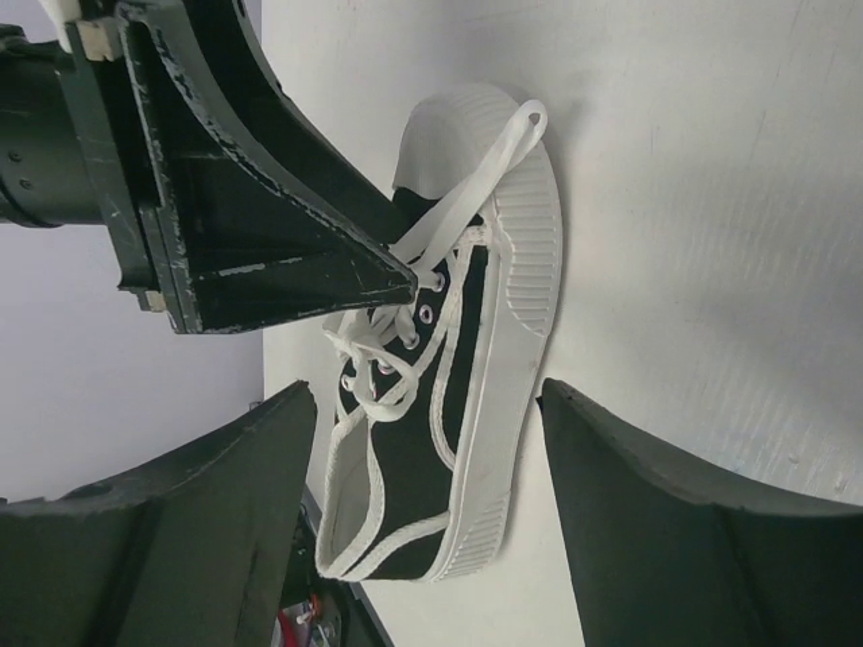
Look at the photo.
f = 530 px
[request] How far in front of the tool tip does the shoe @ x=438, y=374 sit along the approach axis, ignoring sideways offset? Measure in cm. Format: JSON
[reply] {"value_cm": 4.5}
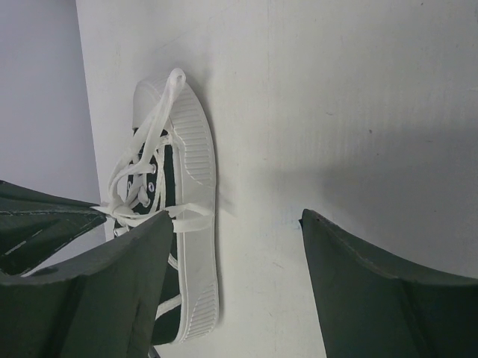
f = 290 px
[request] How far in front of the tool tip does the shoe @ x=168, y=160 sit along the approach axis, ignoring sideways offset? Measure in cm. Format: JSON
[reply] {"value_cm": 7.4}
